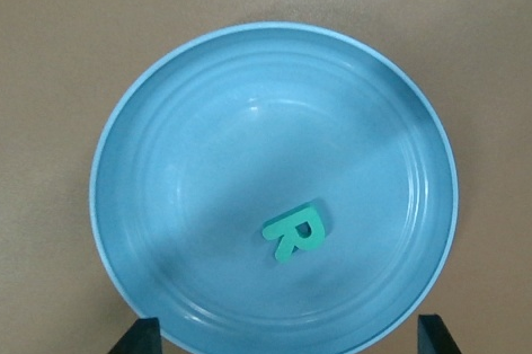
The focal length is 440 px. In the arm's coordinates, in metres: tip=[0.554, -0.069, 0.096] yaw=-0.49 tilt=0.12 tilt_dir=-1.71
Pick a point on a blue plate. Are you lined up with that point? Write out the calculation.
Blue plate: pixel (273, 201)
Going straight down, the gripper lands at: (292, 231)
Gap right in the image ≈ -0.011 m
Gap up in the image ≈ 0.016 m
Image right, in the arm's axes = (cos(yaw), sin(yaw)) = (cos(-0.49), sin(-0.49)) = (0.882, -0.471)
Image up, in the arm's axes = (-sin(yaw), cos(yaw)) = (0.471, 0.882)
Move = gap right * image right + gap up * image up = -0.011 * (0.882, -0.471) + 0.016 * (0.471, 0.882) = (-0.002, 0.019) m
Target = tip + move = (0.554, -0.069) + (-0.002, 0.019) = (0.552, -0.050) m
Distance to move = sqrt((-0.002)^2 + 0.019^2) = 0.019 m
Lined up (within 0.02 m)? 0.019 < 0.02, so yes
